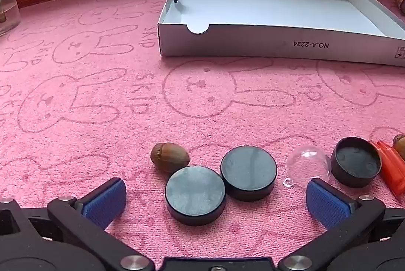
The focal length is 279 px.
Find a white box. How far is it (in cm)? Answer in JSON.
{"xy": [294, 48], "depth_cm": 26.2}
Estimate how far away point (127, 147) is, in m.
0.18
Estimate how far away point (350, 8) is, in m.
0.41
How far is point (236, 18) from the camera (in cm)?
34.1
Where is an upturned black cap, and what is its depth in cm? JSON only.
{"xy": [356, 160], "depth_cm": 16.3}
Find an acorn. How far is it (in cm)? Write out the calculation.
Position in the image: (170, 155)
Edges: (162, 142), (177, 170)
Span in the image = sqrt((177 - 162)^2 + (170 - 142)^2) = 32 px
Actual span ≈ 1.9 cm
Depth = focal length * actual span / span in the image = 279 * 1.9 / 32 = 16.6 cm
